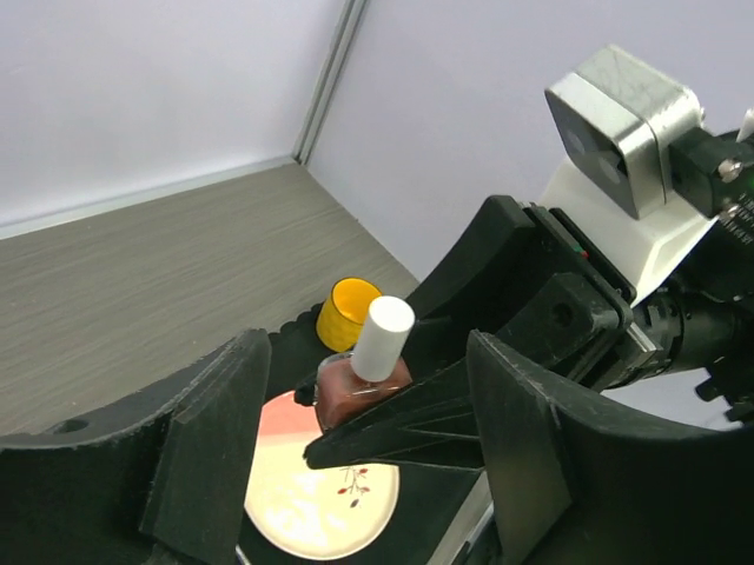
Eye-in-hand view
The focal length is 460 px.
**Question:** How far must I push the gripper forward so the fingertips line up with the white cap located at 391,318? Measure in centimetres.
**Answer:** Around 0.8 cm forward.

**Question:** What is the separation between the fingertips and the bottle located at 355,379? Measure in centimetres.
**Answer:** 3.0 cm, roughly.

